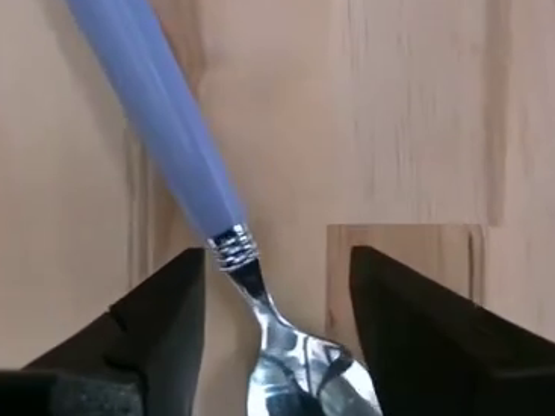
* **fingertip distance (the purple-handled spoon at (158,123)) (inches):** 1.7
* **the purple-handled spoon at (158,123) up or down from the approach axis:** up
